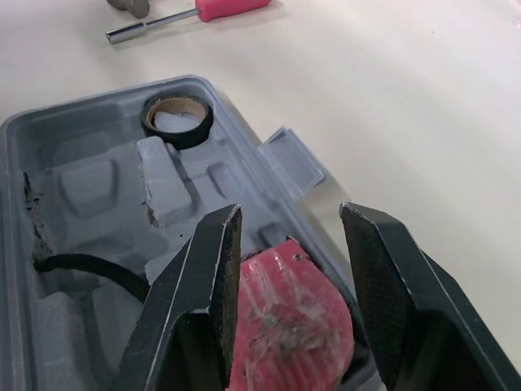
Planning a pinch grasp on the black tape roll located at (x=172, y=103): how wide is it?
Around 4.3 cm across.

